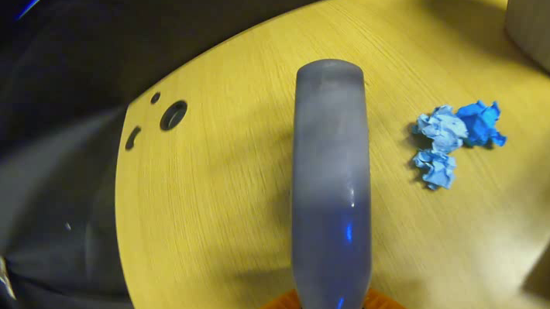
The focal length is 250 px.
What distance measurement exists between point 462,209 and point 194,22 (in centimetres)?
43.5

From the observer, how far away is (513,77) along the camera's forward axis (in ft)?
0.533

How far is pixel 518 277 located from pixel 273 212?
216 millimetres

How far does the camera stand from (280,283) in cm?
17.5

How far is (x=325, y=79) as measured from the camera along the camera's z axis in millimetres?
121

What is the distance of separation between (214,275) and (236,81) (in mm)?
256

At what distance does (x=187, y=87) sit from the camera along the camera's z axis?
0.360 meters

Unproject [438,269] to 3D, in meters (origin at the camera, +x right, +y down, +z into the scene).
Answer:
(0.113, 0.094, 0.130)

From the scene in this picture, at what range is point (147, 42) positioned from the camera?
1.059ft

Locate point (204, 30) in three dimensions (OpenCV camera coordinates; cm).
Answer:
(-12.8, -22.8, 35.0)

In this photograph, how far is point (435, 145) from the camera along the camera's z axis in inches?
6.14

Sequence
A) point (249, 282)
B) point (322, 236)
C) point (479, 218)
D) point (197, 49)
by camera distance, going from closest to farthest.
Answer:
point (322, 236) → point (479, 218) → point (249, 282) → point (197, 49)

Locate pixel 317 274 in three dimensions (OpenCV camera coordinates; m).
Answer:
(0.015, 0.057, 0.091)

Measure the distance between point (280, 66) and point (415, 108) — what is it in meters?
0.173

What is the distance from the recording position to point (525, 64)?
0.524 ft

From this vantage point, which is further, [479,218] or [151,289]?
[151,289]

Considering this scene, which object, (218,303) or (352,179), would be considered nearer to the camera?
(352,179)

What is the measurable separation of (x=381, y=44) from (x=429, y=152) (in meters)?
0.174

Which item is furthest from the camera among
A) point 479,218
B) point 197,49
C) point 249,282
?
point 197,49

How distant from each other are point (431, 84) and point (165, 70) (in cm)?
41.4

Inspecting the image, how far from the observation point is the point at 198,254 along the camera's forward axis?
0.217 metres

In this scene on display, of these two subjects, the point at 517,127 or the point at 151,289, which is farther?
the point at 151,289

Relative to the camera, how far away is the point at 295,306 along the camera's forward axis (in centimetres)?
10.4
